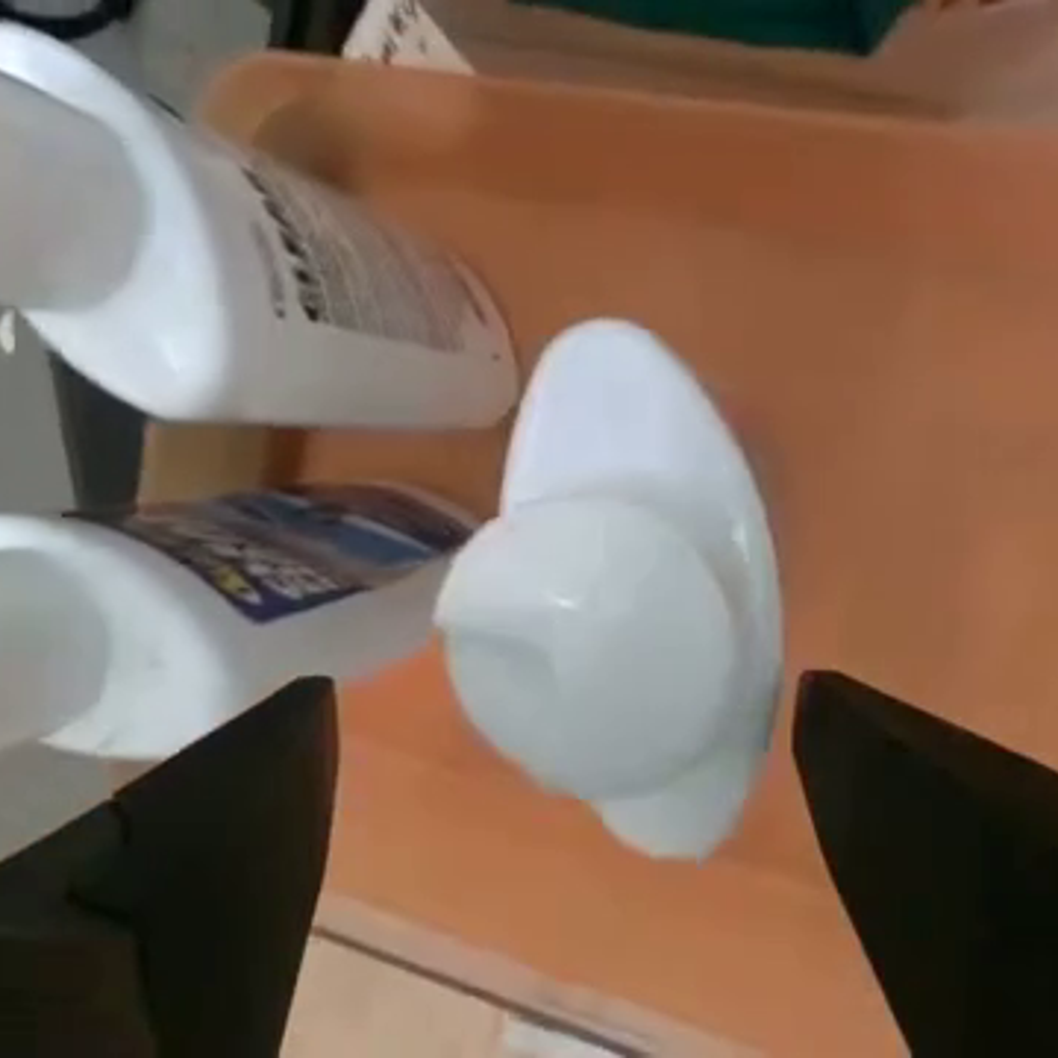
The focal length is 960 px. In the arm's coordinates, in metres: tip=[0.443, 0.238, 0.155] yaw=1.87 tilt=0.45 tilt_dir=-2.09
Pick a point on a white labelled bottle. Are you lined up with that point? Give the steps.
White labelled bottle: at (595, 639)
Where the gripper would land: (557, 704)
Offset right in the image ≈ 0.006 m
Offset up in the image ≈ 0.008 m
Image right, in the arm's axes = (cos(yaw), sin(yaw)) = (cos(1.87), sin(1.87)) = (-0.295, 0.956)
Image up, in the arm's axes = (-sin(yaw), cos(yaw)) = (-0.956, -0.295)
Move = offset right × image right + offset up × image up = 0.006 × (-0.295, 0.956) + 0.008 × (-0.956, -0.295) = (-0.009, 0.003) m
New position = tip + move = (0.443, 0.238) + (-0.009, 0.003) = (0.434, 0.241) m
Distance to move = √((-0.009)² + 0.003²) = 0.009 m
Lined up (within 0.02 m)? 0.009 < 0.02, so yes
